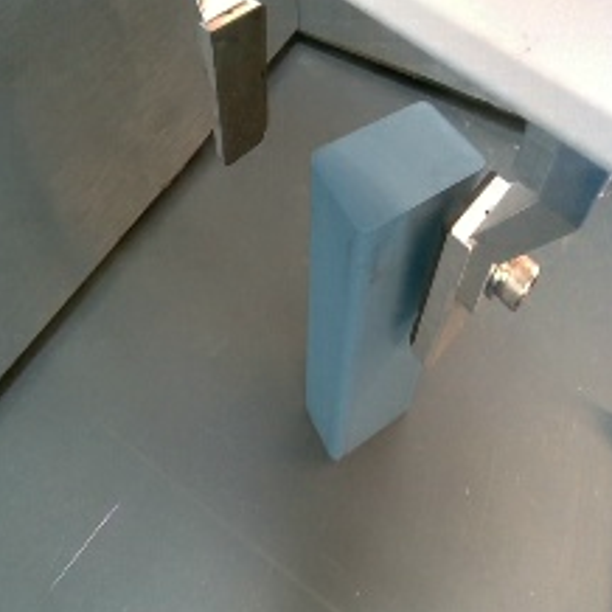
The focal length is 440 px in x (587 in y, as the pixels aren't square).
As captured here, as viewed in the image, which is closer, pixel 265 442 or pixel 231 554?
pixel 231 554

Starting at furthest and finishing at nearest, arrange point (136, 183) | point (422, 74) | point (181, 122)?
1. point (422, 74)
2. point (181, 122)
3. point (136, 183)

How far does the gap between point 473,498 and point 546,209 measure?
0.11m

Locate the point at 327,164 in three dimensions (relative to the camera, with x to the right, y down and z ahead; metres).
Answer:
(0.005, -0.027, 0.114)

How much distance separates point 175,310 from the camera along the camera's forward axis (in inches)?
8.52

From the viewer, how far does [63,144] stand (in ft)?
0.69

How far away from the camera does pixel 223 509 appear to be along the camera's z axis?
0.563ft

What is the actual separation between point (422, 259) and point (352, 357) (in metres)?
0.03

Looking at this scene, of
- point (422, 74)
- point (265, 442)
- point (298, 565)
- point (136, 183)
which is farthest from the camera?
point (422, 74)

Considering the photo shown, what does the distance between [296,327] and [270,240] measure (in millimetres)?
46

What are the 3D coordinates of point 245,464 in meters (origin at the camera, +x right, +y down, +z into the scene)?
(-0.025, 0.049, 0.180)

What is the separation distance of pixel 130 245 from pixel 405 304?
163mm

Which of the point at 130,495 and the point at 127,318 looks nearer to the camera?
the point at 130,495

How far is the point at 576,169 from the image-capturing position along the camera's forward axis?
8.4 cm

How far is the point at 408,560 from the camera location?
16.4cm

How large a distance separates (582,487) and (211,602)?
0.15 metres

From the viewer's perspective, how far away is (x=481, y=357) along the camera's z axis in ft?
0.68

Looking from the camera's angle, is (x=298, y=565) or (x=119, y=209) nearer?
(x=298, y=565)

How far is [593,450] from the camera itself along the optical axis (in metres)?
0.19

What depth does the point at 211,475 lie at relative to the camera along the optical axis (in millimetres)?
178

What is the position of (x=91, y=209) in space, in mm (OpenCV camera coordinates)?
(-108, -37, 219)

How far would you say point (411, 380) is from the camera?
6.87 inches

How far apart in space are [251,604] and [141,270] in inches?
5.35
